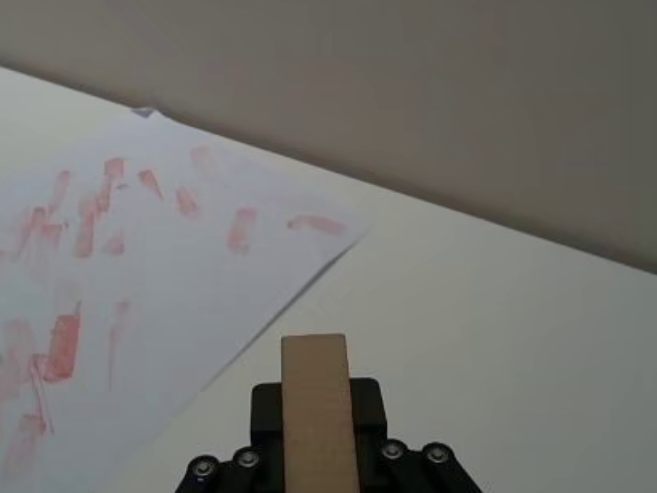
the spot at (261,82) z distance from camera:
16.5in
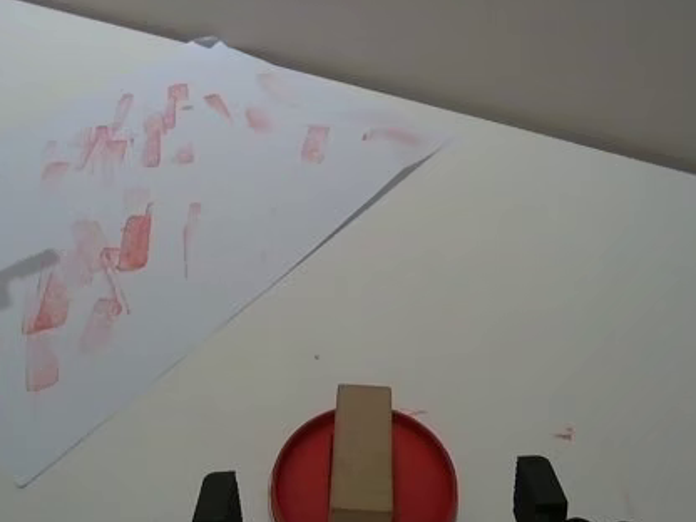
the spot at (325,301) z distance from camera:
12.0in
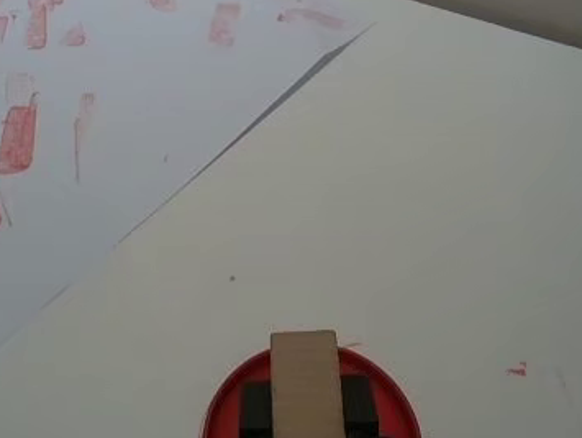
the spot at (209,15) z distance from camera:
13.6in
